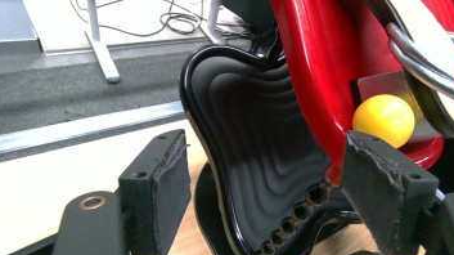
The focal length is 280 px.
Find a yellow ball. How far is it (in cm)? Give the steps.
Location: (383, 119)
Opposite edges: (359, 105), (413, 129)
Size in the image = sqrt((413 - 359)^2 + (129 - 105)^2) = 59 px
True size: about 3.0 cm
Depth = focal length * true size / size in the image = 280 * 3.0 / 59 = 14.2 cm
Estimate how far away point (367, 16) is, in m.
0.21
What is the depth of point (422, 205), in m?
0.07
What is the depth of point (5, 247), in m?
0.35
